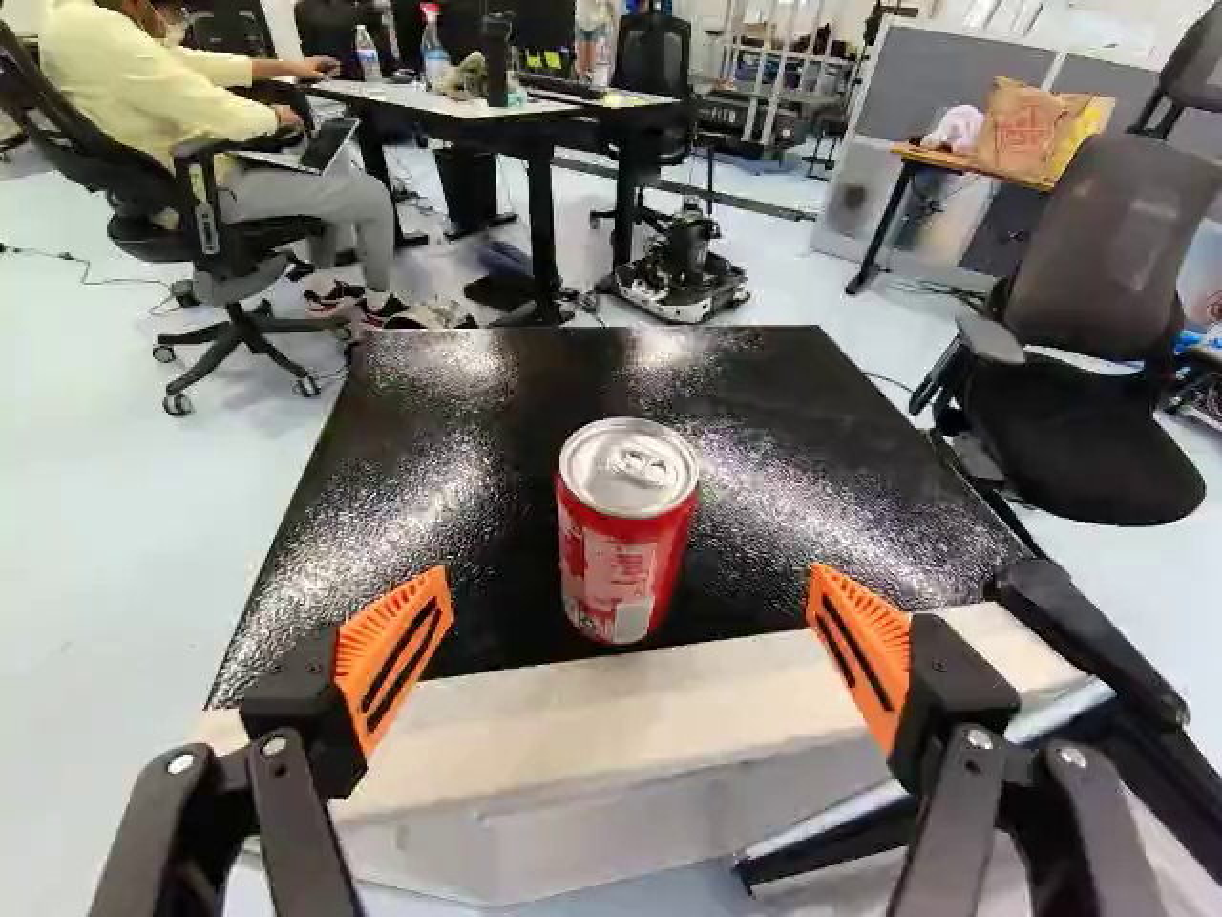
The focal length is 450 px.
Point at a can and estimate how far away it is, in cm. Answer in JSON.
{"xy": [631, 472], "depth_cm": 18.1}
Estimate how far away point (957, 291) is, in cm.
284.6
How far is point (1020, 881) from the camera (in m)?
0.792
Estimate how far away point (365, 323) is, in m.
1.871
